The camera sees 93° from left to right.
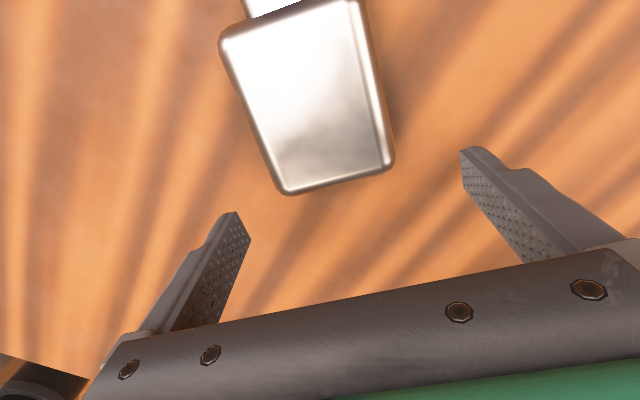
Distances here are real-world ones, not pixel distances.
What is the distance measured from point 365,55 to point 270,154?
0.07 m

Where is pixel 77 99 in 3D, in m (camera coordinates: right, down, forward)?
(-0.133, -0.055, 0.167)

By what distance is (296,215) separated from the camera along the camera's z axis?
0.647 feet

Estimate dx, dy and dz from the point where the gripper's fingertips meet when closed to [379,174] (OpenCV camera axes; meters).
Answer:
(0.019, -0.013, 0.011)

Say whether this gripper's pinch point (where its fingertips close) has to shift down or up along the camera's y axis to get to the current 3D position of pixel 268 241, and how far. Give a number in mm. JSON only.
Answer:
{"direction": "down", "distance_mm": 29}

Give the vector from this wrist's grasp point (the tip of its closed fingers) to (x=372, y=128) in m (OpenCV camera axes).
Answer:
(0.013, -0.034, -0.005)

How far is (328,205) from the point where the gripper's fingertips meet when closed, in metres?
0.04

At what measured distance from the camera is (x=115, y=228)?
21.0 centimetres

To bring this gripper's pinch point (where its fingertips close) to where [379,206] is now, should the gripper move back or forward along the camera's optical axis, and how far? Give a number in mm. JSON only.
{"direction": "forward", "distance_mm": 39}

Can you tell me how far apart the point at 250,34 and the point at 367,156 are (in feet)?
0.25

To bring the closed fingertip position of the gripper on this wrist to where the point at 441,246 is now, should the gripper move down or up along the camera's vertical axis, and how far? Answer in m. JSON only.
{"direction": "down", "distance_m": 0.031}

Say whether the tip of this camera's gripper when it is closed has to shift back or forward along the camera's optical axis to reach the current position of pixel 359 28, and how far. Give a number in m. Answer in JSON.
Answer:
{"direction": "back", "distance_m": 0.025}

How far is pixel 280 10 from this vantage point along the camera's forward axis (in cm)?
12.8

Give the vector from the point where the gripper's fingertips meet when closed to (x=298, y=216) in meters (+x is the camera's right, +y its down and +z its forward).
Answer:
(-0.026, 0.011, 0.045)

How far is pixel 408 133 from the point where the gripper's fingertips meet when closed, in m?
0.05

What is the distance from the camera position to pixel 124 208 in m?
0.20

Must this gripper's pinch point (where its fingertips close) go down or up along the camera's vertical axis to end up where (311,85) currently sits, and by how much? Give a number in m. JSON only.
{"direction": "up", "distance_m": 0.052}

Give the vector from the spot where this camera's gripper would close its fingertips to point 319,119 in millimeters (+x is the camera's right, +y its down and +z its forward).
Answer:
(-13, -38, -6)

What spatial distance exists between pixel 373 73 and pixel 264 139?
0.198 feet

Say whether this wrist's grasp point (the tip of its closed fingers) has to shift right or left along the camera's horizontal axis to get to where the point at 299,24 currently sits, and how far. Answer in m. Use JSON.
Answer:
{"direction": "left", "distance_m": 0.021}
